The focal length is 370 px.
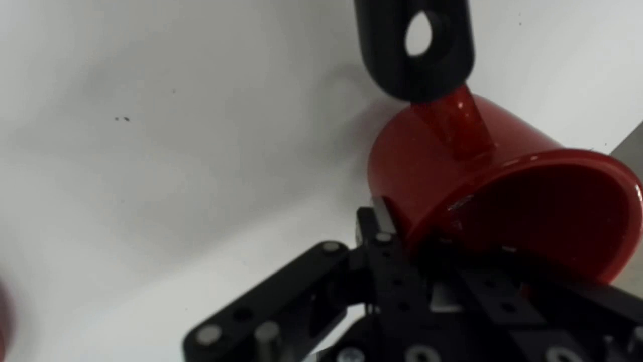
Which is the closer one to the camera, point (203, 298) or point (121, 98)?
point (121, 98)

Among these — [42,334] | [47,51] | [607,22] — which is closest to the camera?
[47,51]

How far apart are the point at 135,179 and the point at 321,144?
10.5 centimetres

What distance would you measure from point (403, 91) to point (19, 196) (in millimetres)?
214

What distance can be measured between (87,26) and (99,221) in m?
0.111

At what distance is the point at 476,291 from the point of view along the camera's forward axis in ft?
0.313

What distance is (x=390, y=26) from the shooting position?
9.4 centimetres

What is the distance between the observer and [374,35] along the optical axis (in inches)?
3.80

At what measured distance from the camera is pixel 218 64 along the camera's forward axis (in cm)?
17.6

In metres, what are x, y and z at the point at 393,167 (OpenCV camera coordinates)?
(0.033, -0.006, 0.169)

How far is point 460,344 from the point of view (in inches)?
3.32

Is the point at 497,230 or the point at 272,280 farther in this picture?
the point at 497,230

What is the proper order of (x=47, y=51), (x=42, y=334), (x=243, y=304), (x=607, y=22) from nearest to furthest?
1. (x=243, y=304)
2. (x=47, y=51)
3. (x=607, y=22)
4. (x=42, y=334)

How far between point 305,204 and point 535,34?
15.4 cm

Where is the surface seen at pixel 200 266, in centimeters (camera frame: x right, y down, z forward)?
(-8.2, 5.7, 24.9)

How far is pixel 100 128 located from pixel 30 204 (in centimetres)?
6.6

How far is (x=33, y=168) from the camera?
193mm

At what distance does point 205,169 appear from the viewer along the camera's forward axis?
0.680ft

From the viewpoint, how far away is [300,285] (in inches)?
4.01

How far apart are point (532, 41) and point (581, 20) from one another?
0.99 inches

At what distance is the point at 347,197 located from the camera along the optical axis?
0.758ft

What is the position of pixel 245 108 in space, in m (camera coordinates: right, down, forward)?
(-0.039, -0.037, 0.190)

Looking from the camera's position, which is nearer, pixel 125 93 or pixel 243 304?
pixel 243 304
